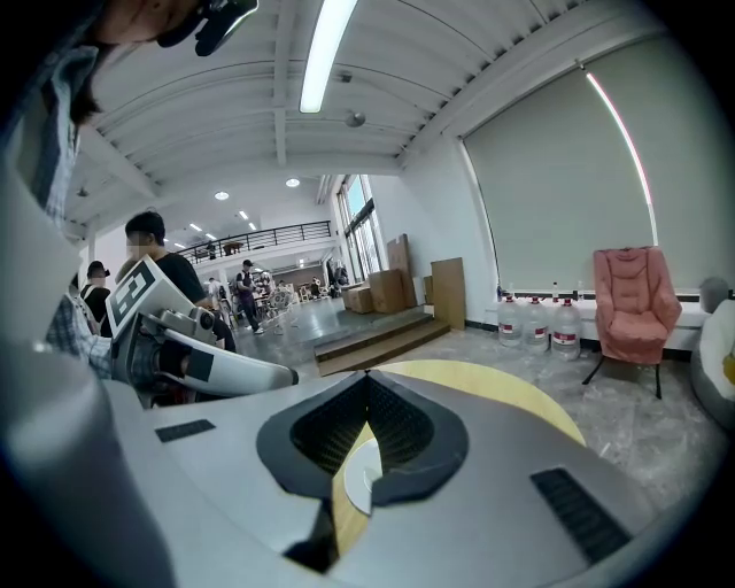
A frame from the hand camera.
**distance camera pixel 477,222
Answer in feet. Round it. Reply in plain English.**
The camera sees pixel 477,222 at a depth of 6 ft.

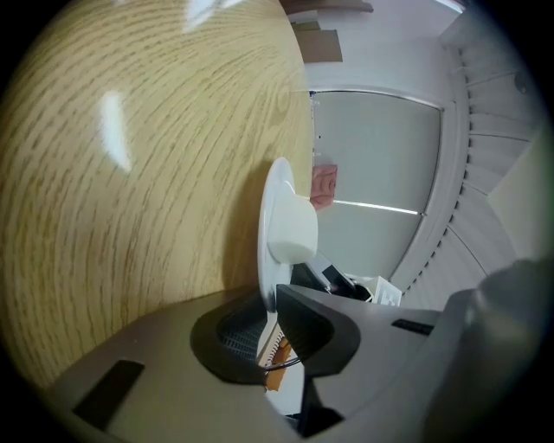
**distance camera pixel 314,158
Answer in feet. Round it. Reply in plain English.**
The camera sees pixel 314,158 at a depth of 6 ft.

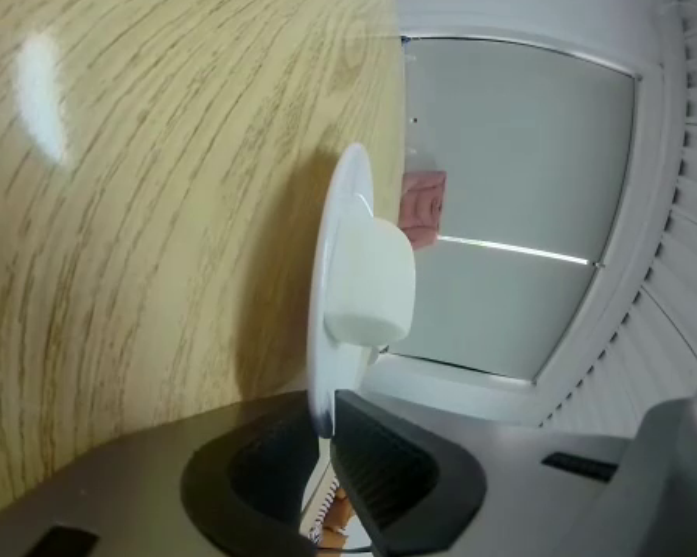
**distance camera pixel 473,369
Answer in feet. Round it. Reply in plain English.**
The camera sees pixel 473,369 at a depth of 9 ft.

